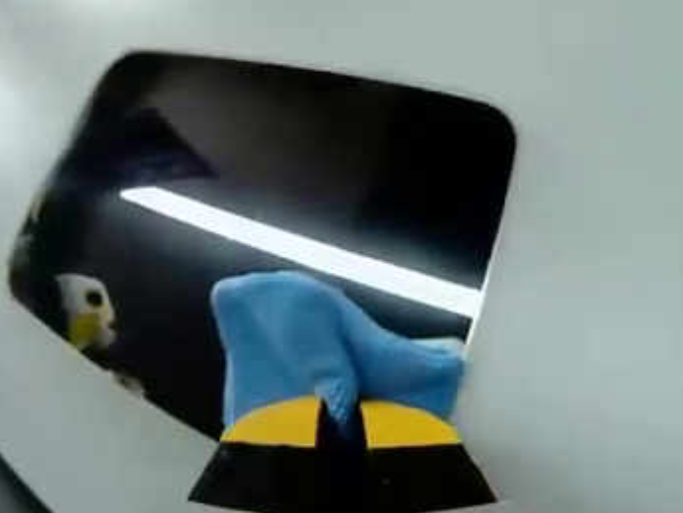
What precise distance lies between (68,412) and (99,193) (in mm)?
112

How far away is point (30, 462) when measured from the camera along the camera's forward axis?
157mm

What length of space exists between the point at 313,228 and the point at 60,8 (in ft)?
1.103

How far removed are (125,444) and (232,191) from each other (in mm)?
122

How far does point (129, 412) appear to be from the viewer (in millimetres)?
155

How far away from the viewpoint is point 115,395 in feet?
0.517

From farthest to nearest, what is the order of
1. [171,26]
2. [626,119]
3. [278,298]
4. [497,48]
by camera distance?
[171,26] → [497,48] → [626,119] → [278,298]

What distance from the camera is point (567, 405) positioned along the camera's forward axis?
0.127 m

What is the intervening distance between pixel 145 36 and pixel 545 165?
0.785 ft

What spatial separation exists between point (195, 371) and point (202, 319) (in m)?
0.021

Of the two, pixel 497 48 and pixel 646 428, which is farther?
pixel 497 48

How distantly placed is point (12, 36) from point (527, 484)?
1.682 ft

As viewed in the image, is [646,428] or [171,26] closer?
[646,428]

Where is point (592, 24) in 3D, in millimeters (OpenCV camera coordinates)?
(131, -113, 161)

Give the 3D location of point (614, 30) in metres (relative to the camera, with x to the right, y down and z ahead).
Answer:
(0.143, -0.110, 0.157)

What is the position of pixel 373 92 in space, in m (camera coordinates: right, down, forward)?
(0.014, -0.069, 0.167)

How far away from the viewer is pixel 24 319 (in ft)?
0.584

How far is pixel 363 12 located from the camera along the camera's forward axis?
7.33 inches

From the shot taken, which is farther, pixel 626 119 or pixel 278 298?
pixel 626 119

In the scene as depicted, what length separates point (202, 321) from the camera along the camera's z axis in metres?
0.155

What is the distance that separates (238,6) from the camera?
20.5 centimetres

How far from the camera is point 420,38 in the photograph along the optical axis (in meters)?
0.175

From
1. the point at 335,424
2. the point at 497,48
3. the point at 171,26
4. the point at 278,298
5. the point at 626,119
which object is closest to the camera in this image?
the point at 335,424
